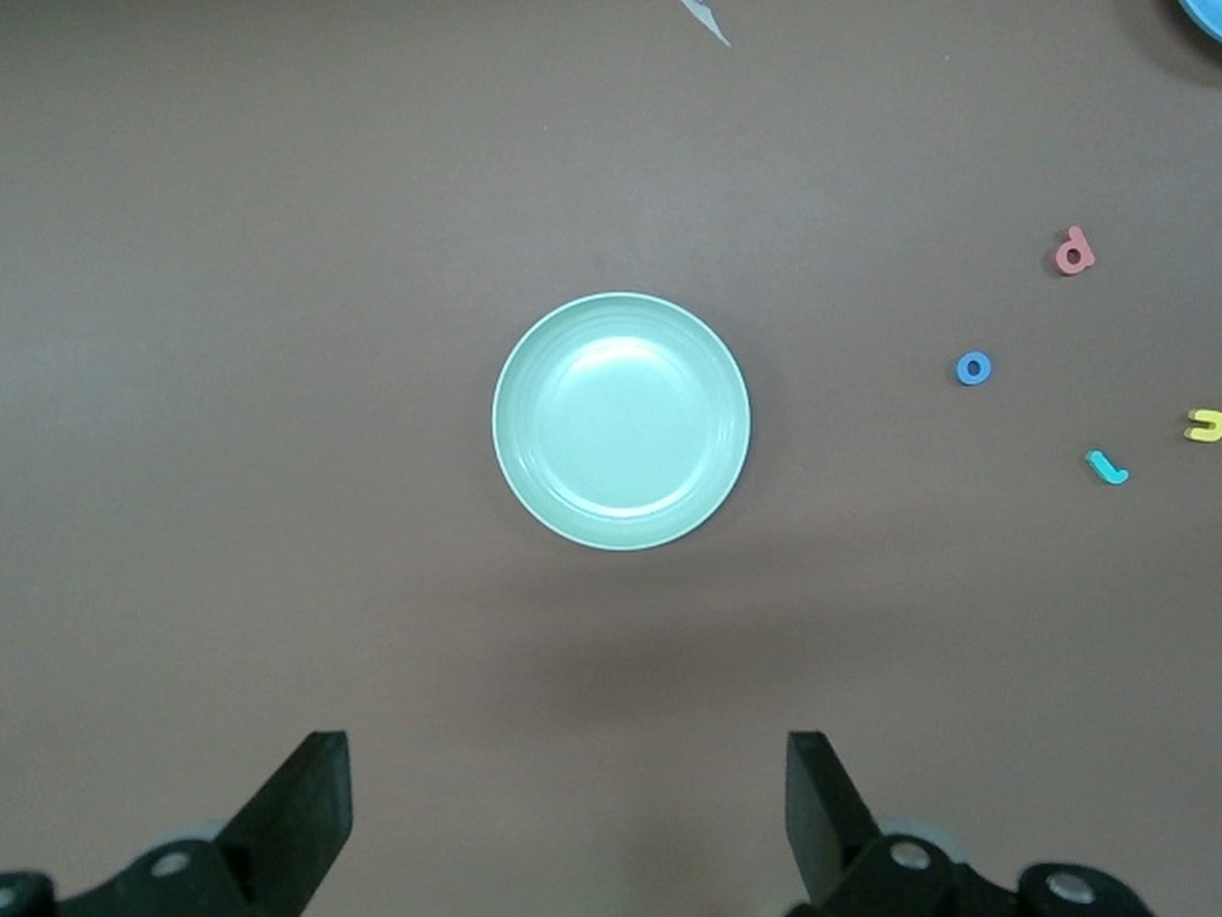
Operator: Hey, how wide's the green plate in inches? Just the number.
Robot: 7.8
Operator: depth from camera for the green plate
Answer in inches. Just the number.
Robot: 23.0
